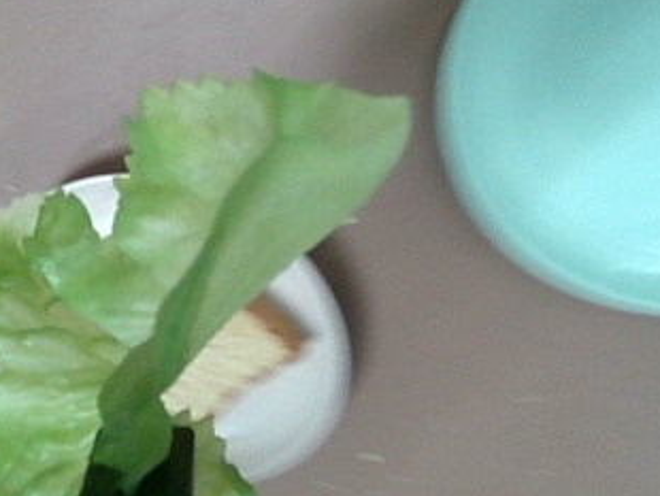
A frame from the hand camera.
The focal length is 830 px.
### how far away is pixel (9, 158) from the camera in this shot
Round it. Don't use digits.
forty-three centimetres

### Is pixel (635, 365) or is pixel (211, 439) the farther one from the camera?
pixel (635, 365)

### Depth of pixel (565, 96) from the viewer? Round it. Don't use digits.
thirty-six centimetres

### Compute the depth of pixel (448, 322) in camera coordinates. Round it. Don't use digits.
forty-three centimetres

### Of pixel (260, 11) and pixel (303, 360), which lies nearer to the camera?
pixel (260, 11)

